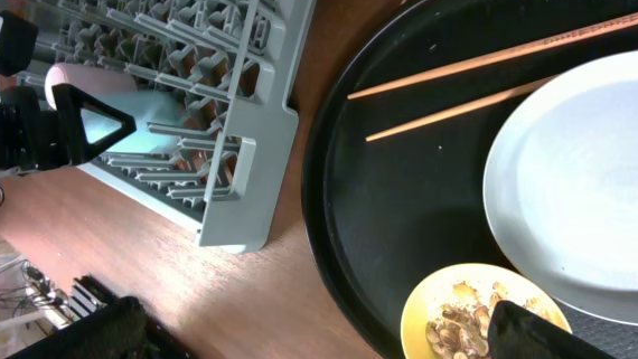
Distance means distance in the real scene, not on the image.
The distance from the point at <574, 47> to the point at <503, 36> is five centimetres.
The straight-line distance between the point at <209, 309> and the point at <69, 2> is fifty-one centimetres.
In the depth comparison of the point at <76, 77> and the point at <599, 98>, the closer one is the point at <599, 98>.
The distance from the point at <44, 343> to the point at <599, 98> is thirty-four centimetres.
